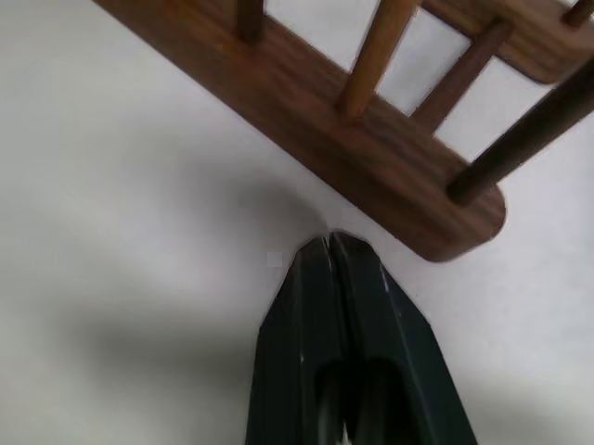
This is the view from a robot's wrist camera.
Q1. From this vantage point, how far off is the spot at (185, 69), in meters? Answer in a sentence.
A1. The camera is separated from the spot at (185, 69) by 0.12 m.

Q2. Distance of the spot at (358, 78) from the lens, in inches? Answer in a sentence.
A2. The estimated depth of the spot at (358, 78) from the camera is 4 in.

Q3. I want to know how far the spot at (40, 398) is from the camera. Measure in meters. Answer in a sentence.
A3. The camera sees the spot at (40, 398) at a depth of 0.08 m.

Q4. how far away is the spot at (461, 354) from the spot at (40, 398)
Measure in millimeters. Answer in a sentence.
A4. The distance separating the spot at (40, 398) and the spot at (461, 354) is roughly 104 mm.

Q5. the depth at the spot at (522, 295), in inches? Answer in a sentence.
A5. The range from the camera to the spot at (522, 295) is 4 in.

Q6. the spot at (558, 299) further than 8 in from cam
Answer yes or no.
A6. no

